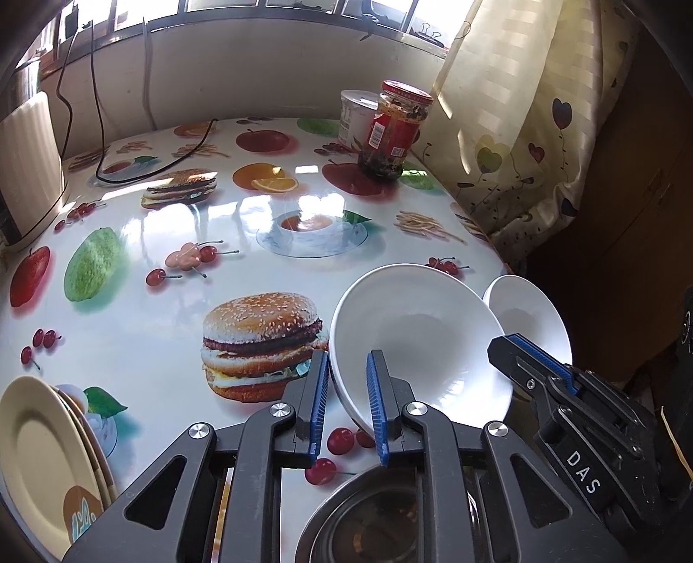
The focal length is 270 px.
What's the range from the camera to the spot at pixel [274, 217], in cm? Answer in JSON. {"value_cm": 25.2}
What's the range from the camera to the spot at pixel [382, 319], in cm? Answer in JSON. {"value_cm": 14.9}
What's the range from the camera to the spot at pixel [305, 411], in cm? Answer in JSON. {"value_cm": 7.8}
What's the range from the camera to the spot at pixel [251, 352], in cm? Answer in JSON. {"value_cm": 17.4}
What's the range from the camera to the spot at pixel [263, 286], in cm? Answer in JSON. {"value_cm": 20.5}
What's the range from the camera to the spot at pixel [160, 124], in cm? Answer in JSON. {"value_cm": 33.1}
